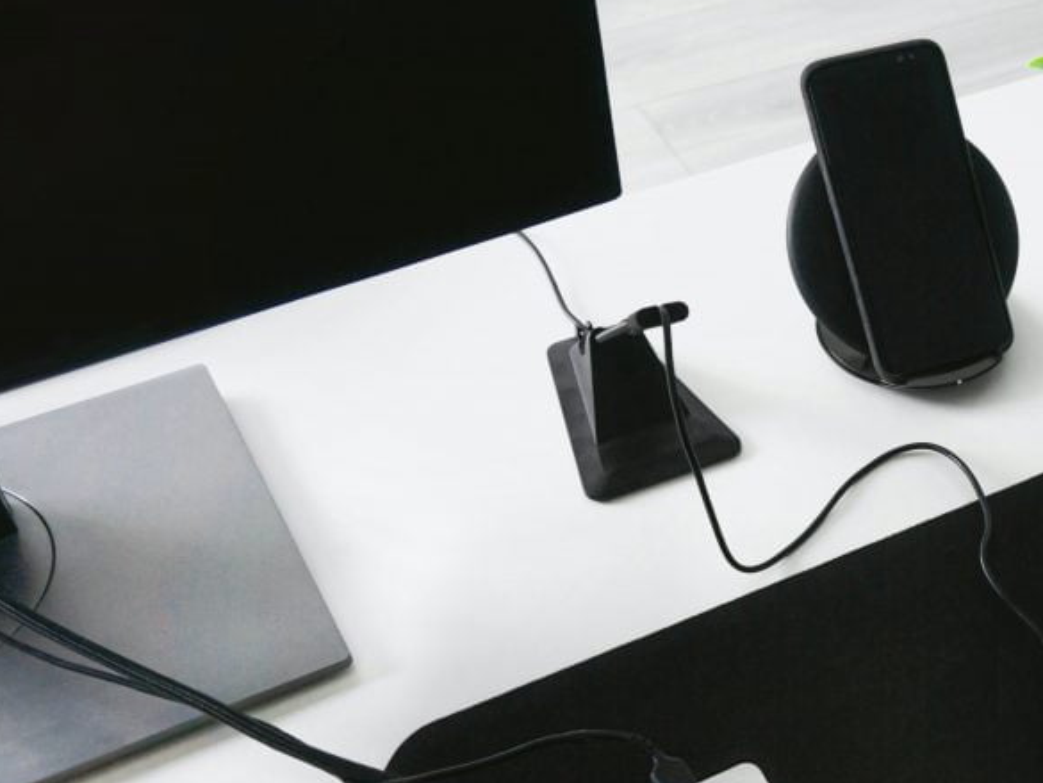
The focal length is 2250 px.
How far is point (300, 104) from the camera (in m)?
0.83
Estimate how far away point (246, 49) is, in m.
0.81
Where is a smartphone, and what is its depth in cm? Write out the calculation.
Location: (906, 213)
Endpoints: (867, 52), (951, 380)
Size in the image = √((951 - 867)² + (380 - 52)²) = 339 px
Real size ≈ 14.7 cm
Depth = focal length × real size / size in the image = 2250 × 14.7 / 339 = 97.6 cm
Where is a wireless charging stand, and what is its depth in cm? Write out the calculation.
Location: (837, 271)
Endpoints: (796, 286), (1017, 241)
Size in the image = √((1017 - 796)² + (286 - 241)²) = 226 px
Real size ≈ 9.9 cm
Depth = focal length × real size / size in the image = 2250 × 9.9 / 226 = 98.6 cm
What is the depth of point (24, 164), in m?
0.81
